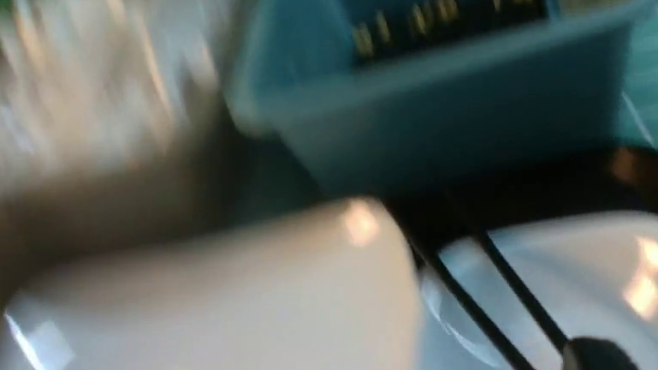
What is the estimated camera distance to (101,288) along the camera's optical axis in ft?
1.489

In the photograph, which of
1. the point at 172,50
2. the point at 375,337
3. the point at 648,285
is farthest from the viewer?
the point at 172,50

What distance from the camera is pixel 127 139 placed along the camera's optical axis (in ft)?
1.501

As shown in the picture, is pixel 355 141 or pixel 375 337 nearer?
pixel 375 337

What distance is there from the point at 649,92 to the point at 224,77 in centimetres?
25.1

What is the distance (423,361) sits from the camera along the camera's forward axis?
314 mm

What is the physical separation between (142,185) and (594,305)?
24.0 centimetres

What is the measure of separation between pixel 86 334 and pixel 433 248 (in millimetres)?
197

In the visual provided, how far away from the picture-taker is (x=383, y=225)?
39.1 centimetres

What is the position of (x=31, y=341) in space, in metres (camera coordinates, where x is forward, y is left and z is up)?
(0.440, 0.162, -0.086)

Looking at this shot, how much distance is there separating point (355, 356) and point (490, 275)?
7.3 centimetres

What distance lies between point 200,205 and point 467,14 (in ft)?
0.850

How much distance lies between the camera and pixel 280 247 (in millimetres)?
429

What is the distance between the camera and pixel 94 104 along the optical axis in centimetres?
49.2

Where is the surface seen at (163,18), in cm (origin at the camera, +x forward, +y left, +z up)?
(49.6, 10.2, 10.4)

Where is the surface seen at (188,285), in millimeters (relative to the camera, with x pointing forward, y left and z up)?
(440, 78, -56)

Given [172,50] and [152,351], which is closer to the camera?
[152,351]

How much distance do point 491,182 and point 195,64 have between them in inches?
7.21

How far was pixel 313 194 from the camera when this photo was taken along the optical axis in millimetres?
495

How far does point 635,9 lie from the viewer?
0.348 m

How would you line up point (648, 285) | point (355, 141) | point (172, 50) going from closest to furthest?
point (648, 285)
point (355, 141)
point (172, 50)

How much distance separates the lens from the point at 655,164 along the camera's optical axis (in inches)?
14.57

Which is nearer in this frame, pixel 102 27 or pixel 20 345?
pixel 20 345
